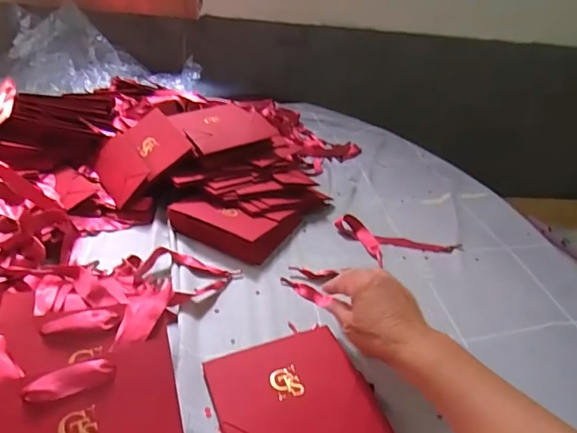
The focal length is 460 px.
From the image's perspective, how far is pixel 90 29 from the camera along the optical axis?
1.156 meters

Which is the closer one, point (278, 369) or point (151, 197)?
point (278, 369)

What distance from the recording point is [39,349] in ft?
1.272

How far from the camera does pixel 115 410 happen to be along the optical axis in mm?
360

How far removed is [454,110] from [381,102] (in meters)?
0.229

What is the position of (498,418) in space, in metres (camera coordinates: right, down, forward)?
(0.145, 0.140, 0.317)

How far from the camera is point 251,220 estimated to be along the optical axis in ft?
2.111

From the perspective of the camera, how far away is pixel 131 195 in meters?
0.669

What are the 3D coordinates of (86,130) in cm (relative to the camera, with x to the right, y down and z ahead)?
(-33.0, -14.0, 75.0)

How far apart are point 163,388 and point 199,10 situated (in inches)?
43.25

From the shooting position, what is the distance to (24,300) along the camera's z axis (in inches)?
16.40

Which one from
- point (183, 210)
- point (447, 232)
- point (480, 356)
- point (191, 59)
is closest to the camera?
point (480, 356)

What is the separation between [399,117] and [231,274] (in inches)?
43.40

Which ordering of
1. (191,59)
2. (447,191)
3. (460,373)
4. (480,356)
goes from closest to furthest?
(460,373), (480,356), (447,191), (191,59)

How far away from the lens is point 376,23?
1442 mm

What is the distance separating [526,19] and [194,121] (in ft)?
3.358

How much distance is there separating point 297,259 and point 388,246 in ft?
0.487

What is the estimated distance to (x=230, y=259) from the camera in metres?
0.614

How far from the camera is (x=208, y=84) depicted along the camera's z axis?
122.7cm

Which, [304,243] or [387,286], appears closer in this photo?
[387,286]

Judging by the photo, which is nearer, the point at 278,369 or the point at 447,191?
the point at 278,369

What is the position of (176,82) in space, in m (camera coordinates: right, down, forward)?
(-0.293, -0.351, 1.202)

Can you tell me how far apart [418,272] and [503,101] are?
96.4 cm
